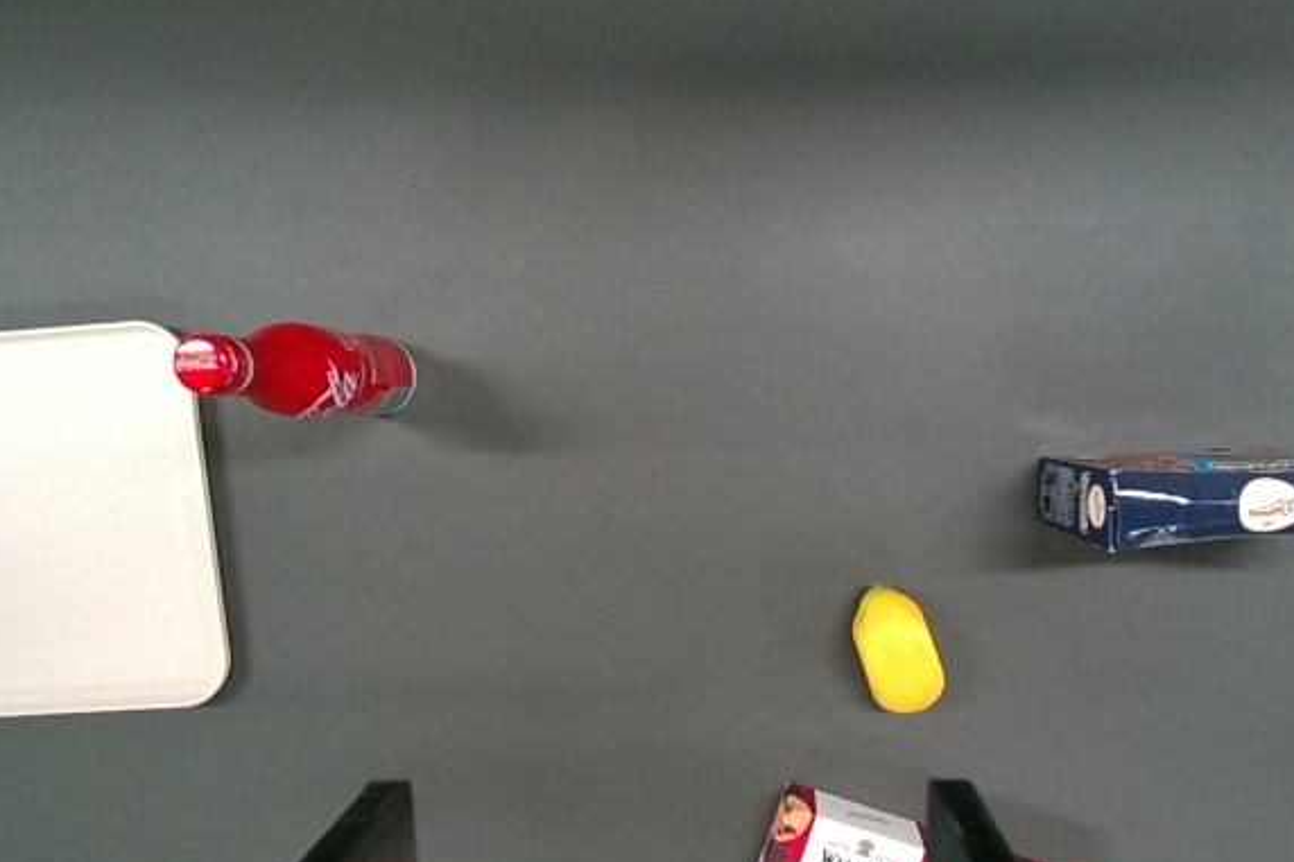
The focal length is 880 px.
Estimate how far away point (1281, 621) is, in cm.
56.7
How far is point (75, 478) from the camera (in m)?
0.583
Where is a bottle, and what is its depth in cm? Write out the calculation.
Position in the image: (299, 372)
Edges: (295, 322), (295, 417)
Span in pixels = 417 − 322 = 95 px
Actual span ≈ 4.8 cm
Distance = focal length × actual span / span in pixels = 880 × 4.8 / 95 = 44.5 cm
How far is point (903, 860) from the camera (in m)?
0.551
